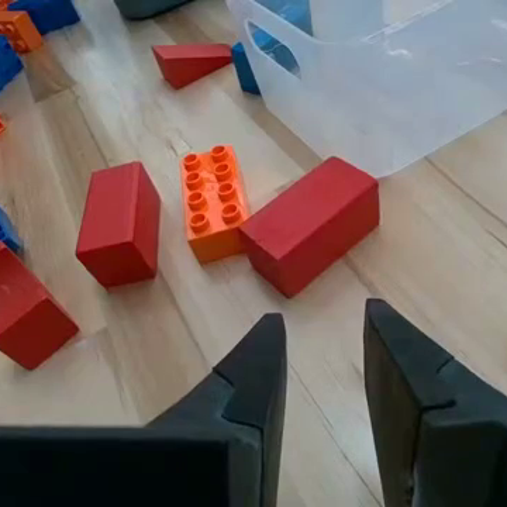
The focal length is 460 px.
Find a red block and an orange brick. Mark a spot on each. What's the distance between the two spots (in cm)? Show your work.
Red block: at (307, 223), depth ~ 19.6 cm
Orange brick: at (213, 202), depth ~ 23.3 cm
Difference in the image plane ~ 4.6 cm
Depth difference = 23.3 - 19.6 = 3.7 cm
Straight-line distance = sqrt(difference in the image plane**2 + depth difference**2) = sqrt(4.6**2 + 3.7**2) = 5.9 cm
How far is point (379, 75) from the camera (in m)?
0.199
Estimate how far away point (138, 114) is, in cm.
33.6
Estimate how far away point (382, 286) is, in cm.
20.1
